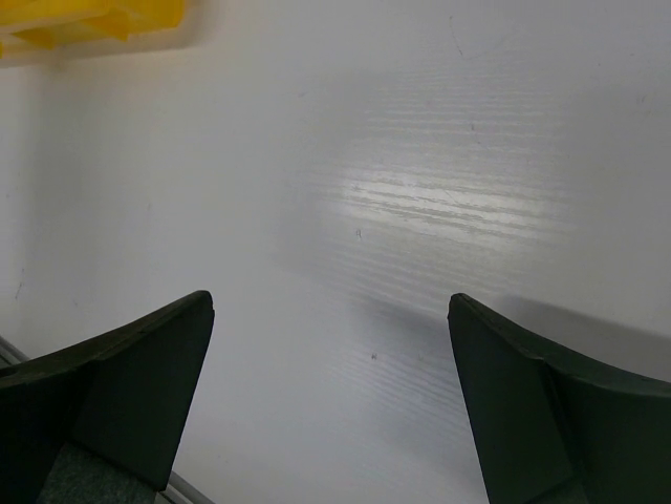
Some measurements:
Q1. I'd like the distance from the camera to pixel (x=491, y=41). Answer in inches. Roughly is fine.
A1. Approximately 7 inches.

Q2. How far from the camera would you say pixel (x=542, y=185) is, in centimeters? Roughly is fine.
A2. Approximately 16 centimeters.

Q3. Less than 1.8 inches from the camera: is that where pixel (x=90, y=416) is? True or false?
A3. False.

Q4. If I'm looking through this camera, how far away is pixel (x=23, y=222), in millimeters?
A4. Approximately 437 millimeters.

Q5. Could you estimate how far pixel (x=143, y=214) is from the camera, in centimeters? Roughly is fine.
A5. Approximately 31 centimeters.

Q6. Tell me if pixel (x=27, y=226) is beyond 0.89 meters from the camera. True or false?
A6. False.

